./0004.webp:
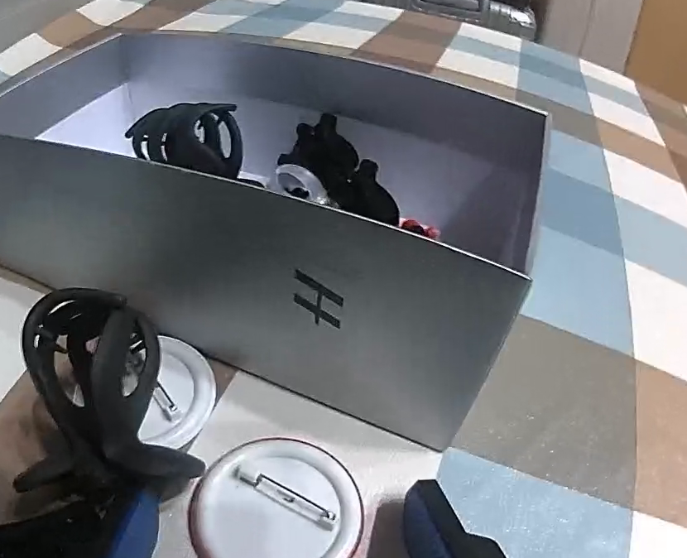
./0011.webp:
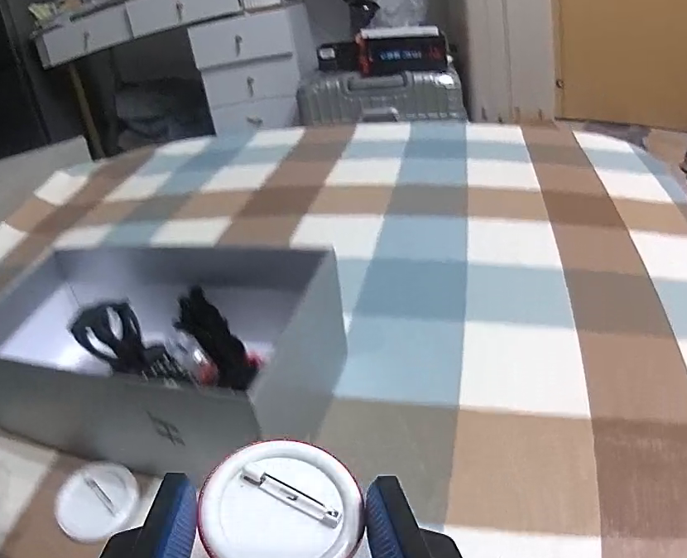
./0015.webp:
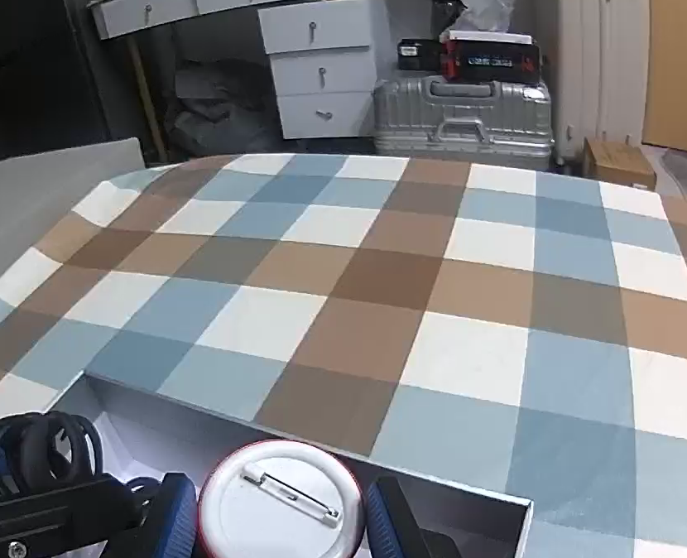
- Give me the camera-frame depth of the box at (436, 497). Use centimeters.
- roughly 14.4 cm
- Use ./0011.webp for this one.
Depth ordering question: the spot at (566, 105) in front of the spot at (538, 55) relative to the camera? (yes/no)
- no
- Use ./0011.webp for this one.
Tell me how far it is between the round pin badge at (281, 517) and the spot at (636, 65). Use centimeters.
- roughly 235.9 cm
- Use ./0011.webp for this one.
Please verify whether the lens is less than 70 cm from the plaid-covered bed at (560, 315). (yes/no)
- yes
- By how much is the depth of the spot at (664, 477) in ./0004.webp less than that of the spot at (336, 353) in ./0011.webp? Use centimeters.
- 10.9 cm
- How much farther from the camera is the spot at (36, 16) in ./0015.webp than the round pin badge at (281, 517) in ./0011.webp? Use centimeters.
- 137.9 cm
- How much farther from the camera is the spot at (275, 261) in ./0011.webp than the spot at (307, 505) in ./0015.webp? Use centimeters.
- 12.7 cm
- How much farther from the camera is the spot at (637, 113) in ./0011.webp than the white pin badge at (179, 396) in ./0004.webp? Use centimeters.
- 178.4 cm
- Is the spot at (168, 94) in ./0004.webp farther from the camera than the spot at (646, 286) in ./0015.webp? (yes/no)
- no
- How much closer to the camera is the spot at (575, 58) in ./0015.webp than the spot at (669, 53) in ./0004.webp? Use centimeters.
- 38.2 cm
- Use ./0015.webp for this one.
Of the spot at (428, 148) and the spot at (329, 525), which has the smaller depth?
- the spot at (329, 525)
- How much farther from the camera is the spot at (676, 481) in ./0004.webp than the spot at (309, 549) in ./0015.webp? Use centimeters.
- 2.4 cm
